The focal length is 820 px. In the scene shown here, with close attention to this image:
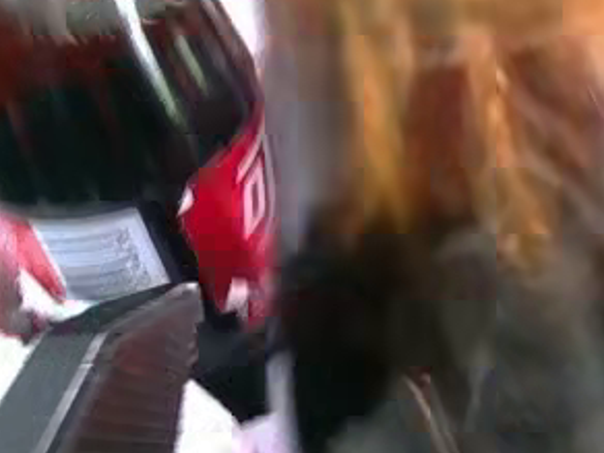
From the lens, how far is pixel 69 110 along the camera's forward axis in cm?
12.3

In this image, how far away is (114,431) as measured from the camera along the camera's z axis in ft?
0.237

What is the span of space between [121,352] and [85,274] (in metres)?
0.064

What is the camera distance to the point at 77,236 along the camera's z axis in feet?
0.437

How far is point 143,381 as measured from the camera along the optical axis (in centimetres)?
8.0

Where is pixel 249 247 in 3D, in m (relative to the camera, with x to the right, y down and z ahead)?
(-0.009, 0.004, 0.137)

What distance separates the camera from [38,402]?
0.221 ft

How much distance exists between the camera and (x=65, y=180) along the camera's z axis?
12.9 cm

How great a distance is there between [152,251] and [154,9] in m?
0.038

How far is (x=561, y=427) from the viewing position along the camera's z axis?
0.073 metres

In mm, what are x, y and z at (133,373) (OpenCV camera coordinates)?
(-16, 14, 77)

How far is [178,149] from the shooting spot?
12.9 centimetres

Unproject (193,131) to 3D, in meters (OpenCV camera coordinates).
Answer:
(-0.017, -0.015, 0.129)

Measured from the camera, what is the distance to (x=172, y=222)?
133mm
